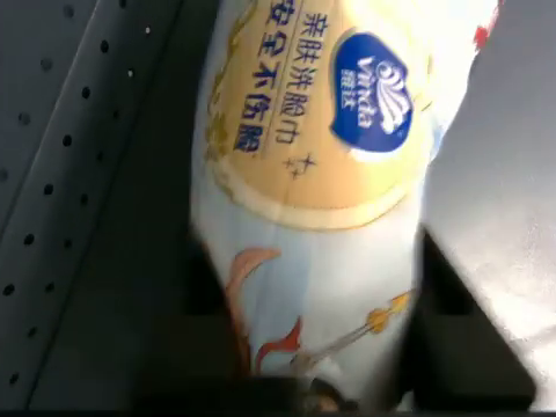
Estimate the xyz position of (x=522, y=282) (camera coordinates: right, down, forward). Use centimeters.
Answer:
(10.2, 3.1, 15.8)

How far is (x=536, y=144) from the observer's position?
16.5 cm

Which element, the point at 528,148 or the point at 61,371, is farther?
the point at 61,371

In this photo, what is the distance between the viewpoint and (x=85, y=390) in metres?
0.21

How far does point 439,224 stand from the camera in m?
0.17

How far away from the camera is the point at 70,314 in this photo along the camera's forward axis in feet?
0.72

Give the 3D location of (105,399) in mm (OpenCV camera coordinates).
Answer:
(-94, 105, 209)

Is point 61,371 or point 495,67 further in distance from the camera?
point 61,371

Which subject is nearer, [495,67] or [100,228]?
[495,67]

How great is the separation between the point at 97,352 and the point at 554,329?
22.2 centimetres

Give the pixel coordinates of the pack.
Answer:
(316, 139)

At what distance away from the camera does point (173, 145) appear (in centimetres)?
22.0

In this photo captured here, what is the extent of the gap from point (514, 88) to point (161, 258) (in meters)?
0.20

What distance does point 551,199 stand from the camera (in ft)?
0.53

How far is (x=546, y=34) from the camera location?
0.17m

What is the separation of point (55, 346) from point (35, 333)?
0.59 inches

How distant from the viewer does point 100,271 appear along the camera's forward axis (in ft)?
0.72
